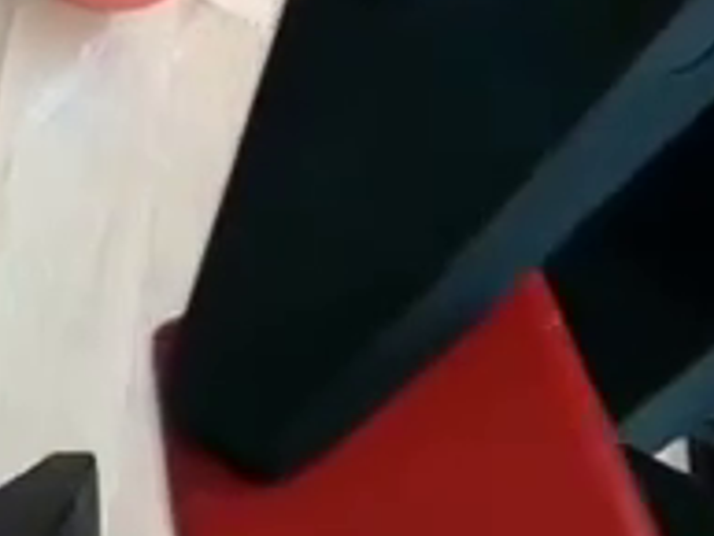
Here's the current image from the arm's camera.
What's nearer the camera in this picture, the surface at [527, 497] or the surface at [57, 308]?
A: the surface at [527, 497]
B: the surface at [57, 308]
A
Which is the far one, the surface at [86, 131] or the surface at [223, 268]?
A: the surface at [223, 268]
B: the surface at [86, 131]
B
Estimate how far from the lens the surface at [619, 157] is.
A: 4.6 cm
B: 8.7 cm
B
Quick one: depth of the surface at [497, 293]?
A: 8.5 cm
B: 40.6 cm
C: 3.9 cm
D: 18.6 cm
A
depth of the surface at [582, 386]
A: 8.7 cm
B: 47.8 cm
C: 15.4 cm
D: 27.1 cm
A
